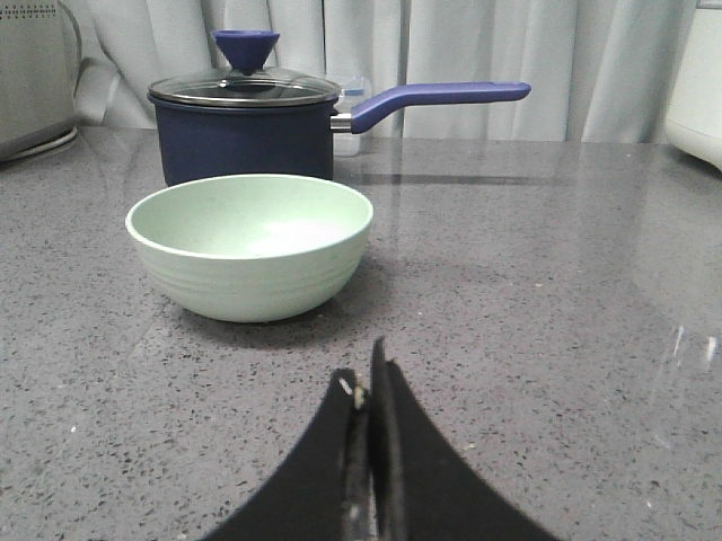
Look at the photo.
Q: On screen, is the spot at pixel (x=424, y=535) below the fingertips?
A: yes
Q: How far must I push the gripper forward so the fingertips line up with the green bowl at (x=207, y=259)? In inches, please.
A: about 5.5 inches
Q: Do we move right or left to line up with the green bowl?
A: left
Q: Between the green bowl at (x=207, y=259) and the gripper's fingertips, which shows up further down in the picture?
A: the gripper's fingertips
